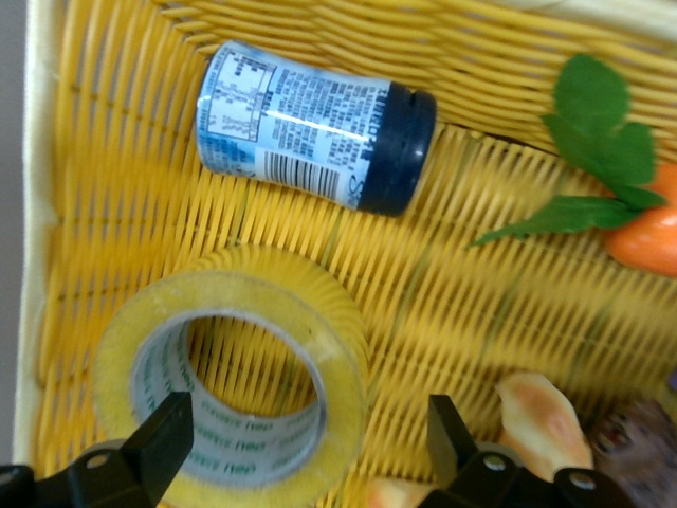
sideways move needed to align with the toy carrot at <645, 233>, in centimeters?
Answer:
Approximately 12.3 cm to the right.
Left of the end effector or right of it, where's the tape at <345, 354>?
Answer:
Hmm, right.
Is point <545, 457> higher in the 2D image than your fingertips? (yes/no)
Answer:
No.
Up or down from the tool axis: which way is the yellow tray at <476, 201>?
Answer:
You'd move up.
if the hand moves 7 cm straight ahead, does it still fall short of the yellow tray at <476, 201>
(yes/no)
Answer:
No.
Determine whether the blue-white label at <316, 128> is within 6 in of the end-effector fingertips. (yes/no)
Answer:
Yes.
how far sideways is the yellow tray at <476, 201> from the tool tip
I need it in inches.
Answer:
That's 2.8 in to the right.
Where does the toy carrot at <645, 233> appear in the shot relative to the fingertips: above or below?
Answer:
The toy carrot at <645, 233> appears above the fingertips in the shot.
